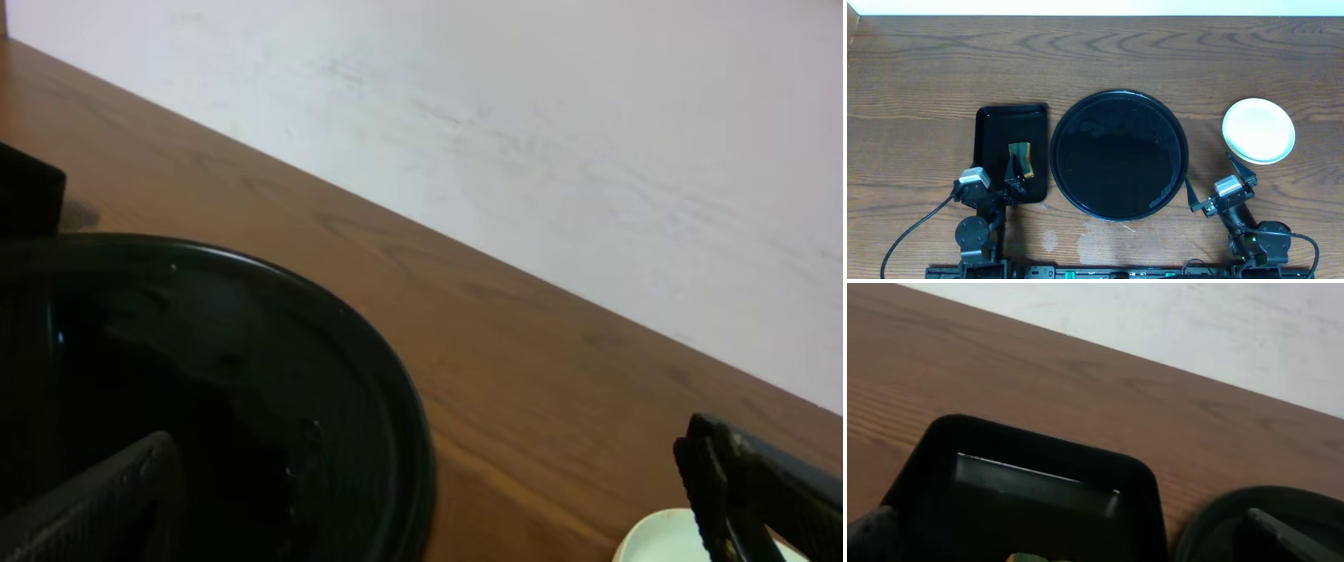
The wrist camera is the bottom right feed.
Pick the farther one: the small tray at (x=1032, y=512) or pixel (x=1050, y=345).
pixel (x=1050, y=345)
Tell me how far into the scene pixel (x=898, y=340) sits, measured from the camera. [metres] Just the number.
0.45
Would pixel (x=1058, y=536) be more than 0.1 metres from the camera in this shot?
Yes
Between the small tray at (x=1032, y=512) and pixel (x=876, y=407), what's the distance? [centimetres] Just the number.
19
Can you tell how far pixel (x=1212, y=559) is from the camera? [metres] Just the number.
0.32
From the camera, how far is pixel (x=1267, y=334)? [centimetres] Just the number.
58
